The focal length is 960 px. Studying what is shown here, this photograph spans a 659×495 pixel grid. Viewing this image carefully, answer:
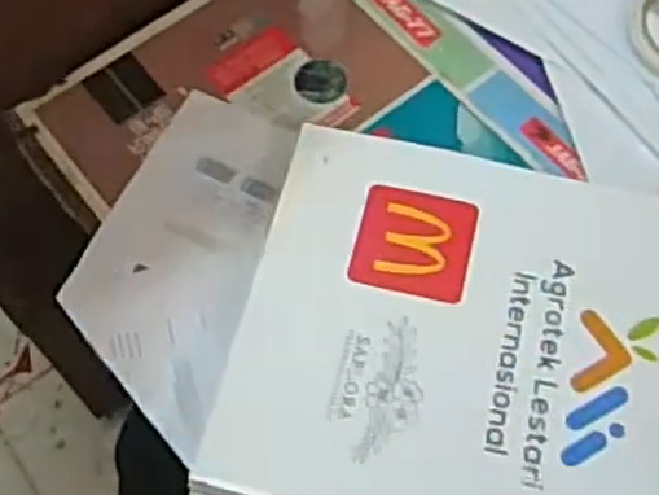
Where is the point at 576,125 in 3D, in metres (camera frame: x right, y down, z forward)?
(0.157, -0.078, 0.612)

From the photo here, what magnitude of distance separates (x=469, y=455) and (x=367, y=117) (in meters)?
0.237

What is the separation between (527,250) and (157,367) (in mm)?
219

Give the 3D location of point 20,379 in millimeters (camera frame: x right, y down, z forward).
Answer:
(-419, 178, 1287)

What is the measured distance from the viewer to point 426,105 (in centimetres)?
62.7

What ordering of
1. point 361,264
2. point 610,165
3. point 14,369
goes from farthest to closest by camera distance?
point 14,369
point 610,165
point 361,264

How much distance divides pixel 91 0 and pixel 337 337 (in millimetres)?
342

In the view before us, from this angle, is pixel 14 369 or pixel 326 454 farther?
pixel 14 369

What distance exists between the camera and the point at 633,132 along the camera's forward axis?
60.4cm

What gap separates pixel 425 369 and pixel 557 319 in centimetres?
7.7

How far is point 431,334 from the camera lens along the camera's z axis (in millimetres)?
513

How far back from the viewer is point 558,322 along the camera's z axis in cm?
51.5

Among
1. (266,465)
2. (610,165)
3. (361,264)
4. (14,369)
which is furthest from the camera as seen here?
(14,369)

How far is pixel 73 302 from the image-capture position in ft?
1.834

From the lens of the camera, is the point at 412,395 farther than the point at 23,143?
No

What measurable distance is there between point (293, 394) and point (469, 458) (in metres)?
0.093

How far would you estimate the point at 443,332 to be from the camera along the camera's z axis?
20.22 inches

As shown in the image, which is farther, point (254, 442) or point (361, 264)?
point (361, 264)

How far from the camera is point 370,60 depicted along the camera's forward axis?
640 mm

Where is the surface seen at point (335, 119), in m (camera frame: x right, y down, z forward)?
(0.004, -0.083, 0.619)

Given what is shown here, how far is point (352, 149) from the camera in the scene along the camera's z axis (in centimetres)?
56.9

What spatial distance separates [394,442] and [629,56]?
0.304 meters

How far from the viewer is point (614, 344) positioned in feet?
1.665
